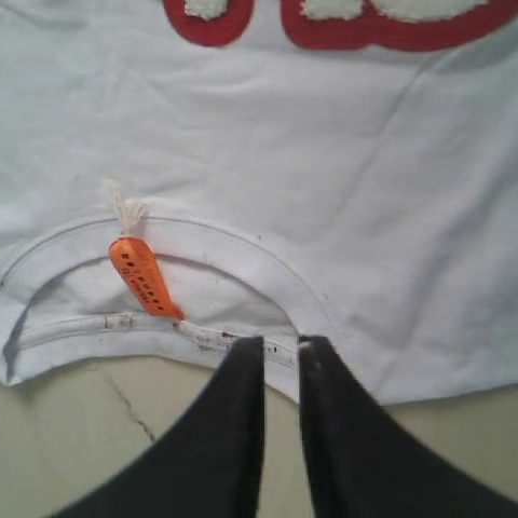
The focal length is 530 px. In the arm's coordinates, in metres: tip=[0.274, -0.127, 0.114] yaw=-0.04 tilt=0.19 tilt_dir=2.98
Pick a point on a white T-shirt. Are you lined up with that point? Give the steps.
White T-shirt: at (363, 194)
Spot straight below the gripper: (332, 215)
Offset right in the picture ≈ 0.014 m
Offset up in the picture ≈ 0.011 m
Picture right, in the arm's axes = (cos(yaw), sin(yaw)) = (cos(-0.04), sin(-0.04)) = (0.999, -0.040)
Picture up, in the arm's axes = (-sin(yaw), cos(yaw)) = (0.040, 0.999)
Move = offset right × picture right + offset up × picture up = 0.014 × (0.999, -0.040) + 0.011 × (0.040, 0.999) = (0.014, 0.010) m
New position = tip + move = (0.274, -0.127) + (0.014, 0.010) = (0.288, -0.117) m
Length of the move = √(0.014² + 0.010²) = 0.017 m
Lined up (within 0.02 m)? 0.017 < 0.02, so yes
